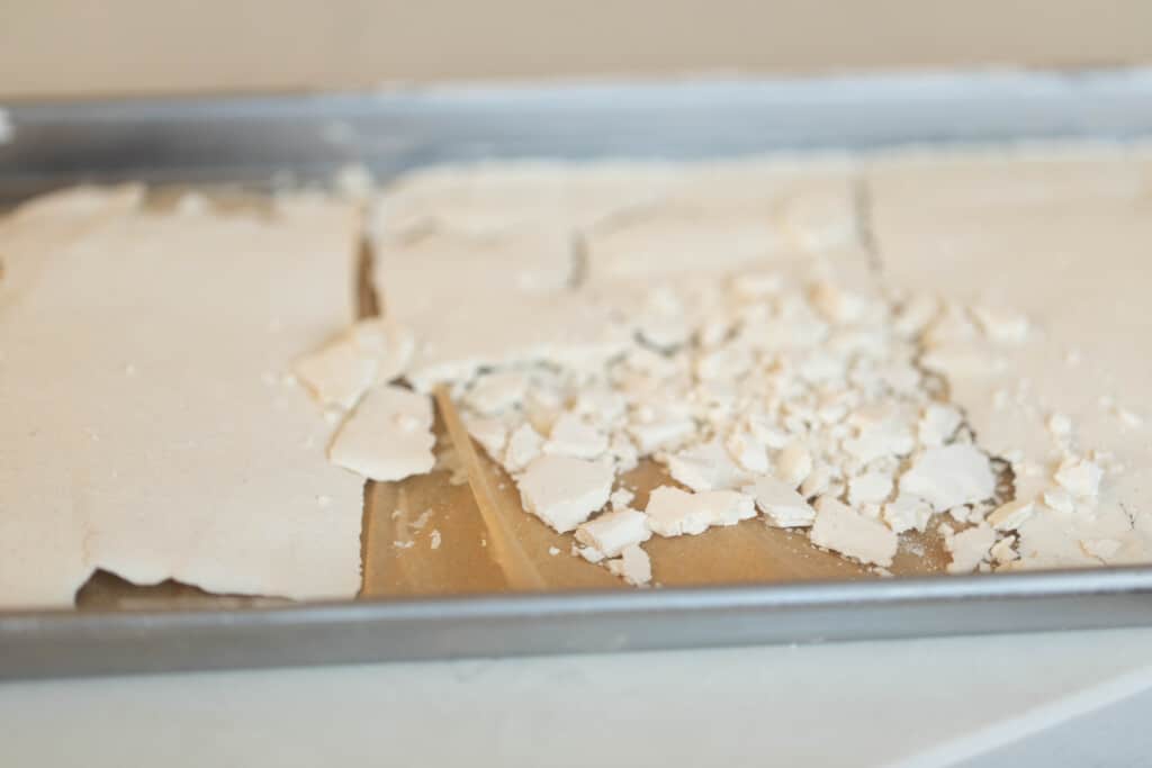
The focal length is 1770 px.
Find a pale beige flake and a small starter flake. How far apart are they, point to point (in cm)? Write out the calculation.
Pale beige flake: at (354, 362), depth ≈ 45.2 cm
Small starter flake: at (694, 511), depth ≈ 41.6 cm
Gap across the image ≈ 9.2 cm
Depth gap = 45.2 - 41.6 = 3.6 cm
Straight-line distance = √(gap across the image² + depth gap²) = √(9.2² + 3.6²) = 9.9 cm
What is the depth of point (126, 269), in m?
0.479
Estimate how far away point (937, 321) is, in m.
0.476
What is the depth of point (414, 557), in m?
0.412
